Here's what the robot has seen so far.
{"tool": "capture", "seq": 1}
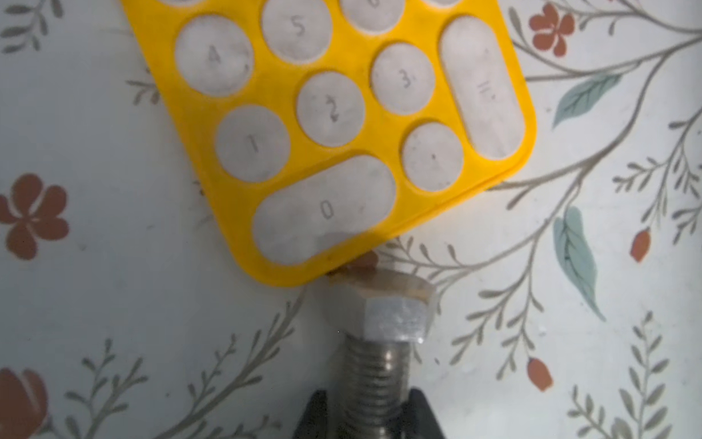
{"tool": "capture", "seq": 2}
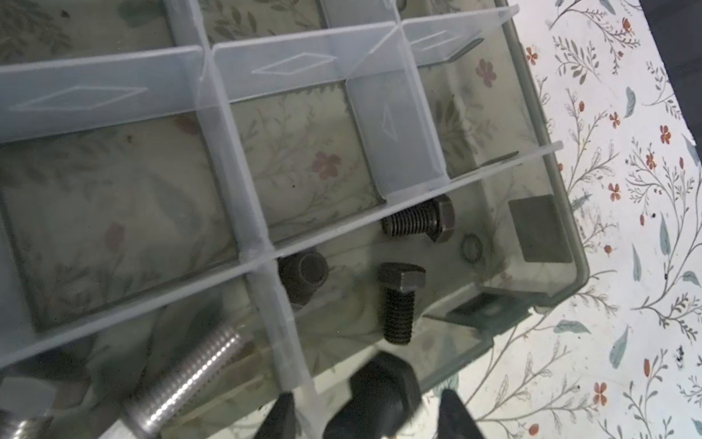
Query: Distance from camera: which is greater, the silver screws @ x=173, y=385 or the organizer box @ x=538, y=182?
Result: Probably the organizer box.
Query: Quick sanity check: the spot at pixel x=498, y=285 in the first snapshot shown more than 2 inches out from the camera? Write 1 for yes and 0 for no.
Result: 1
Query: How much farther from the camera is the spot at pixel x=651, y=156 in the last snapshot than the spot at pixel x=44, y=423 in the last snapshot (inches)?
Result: Approximately 6.9 inches.
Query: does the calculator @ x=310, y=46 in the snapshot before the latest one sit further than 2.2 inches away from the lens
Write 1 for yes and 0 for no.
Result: 1
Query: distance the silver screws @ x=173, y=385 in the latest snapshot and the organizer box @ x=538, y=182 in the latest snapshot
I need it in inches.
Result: 7.2 inches or so.
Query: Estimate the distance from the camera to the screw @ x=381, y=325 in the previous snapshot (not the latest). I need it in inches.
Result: Looks like 3.2 inches.
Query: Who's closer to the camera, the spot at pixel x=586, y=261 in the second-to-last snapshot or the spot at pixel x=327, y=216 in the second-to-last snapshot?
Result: Looks like the spot at pixel x=327, y=216 in the second-to-last snapshot.
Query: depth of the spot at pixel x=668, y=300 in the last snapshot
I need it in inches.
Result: Depth: 11.6 inches.
